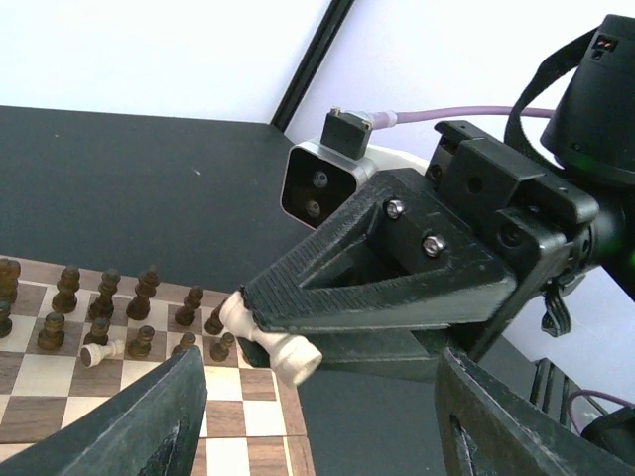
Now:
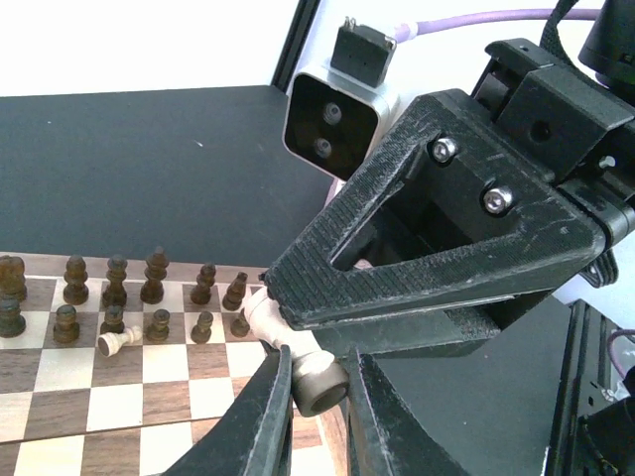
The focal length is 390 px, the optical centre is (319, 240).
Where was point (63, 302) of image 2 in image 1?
[51, 310]
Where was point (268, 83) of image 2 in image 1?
[267, 122]
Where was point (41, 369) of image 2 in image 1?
[21, 373]
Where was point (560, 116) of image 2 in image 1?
moved
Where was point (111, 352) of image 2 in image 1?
[93, 363]
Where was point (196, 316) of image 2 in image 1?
[179, 336]
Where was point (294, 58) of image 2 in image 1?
[293, 105]
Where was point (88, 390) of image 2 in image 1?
[65, 398]
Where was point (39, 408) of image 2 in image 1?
[14, 411]
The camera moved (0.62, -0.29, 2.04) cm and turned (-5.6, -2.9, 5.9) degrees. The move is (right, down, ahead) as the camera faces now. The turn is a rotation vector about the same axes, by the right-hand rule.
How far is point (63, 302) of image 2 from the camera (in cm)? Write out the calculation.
In image 1: (51, 310)
Lens distortion: small
Corrected for the turn = (51, 310) rotated by (5.6, 2.9, -5.9) degrees = (89, 294)
Shift in x = 89 - 63 = 26 px
Pixels from centre = 89 - 319 = -230 px
Depth = (focal length * move right - pixels from centre * move ahead) / shift = (390 * 0.62 - (-230) * 2.04) / 26 = (241.8 - (-469.2)) / 26 = 711 / 26 = 27.3 cm
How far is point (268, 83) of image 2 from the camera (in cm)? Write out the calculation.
In image 1: (267, 122)
Lens distortion: small
Corrected for the turn = (267, 122) rotated by (5.6, 2.9, -5.9) degrees = (271, 85)
Shift in x = 271 - 268 = 3 px, too small to triangulate
Depth ≈ 85.7 cm
